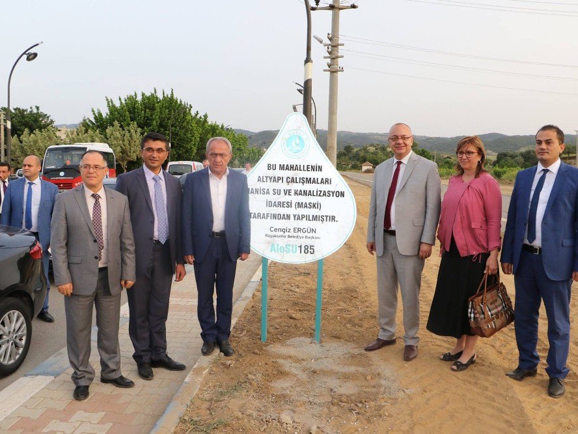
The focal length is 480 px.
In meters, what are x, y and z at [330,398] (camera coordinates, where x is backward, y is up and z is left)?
(-3.83, -1.44, -0.33)

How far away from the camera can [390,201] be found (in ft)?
15.2

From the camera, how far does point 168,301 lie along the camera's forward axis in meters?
4.36

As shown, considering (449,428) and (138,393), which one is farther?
(138,393)

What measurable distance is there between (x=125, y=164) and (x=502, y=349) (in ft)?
123

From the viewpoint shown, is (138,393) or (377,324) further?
(377,324)

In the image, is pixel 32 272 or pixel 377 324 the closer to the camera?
pixel 32 272

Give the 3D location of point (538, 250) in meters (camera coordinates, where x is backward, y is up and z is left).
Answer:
(-3.99, -0.28, -2.05)

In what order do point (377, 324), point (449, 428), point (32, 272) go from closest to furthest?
point (449, 428), point (32, 272), point (377, 324)

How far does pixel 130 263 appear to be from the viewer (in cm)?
394

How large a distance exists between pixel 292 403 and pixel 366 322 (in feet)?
7.42

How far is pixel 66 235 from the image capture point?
367 centimetres

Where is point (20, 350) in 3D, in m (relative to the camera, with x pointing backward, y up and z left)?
(-4.51, -1.25, 2.53)

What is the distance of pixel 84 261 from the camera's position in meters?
3.70

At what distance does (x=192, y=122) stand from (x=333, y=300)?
43.9 metres

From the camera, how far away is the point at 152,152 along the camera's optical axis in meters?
4.09

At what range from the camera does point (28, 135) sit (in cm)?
3550

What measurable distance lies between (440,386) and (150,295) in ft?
8.58

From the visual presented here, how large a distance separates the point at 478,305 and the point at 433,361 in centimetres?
78

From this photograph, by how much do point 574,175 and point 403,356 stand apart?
7.09 feet

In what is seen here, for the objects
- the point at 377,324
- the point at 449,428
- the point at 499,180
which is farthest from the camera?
the point at 499,180

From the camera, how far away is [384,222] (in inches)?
184

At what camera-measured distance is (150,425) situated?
11.4 feet
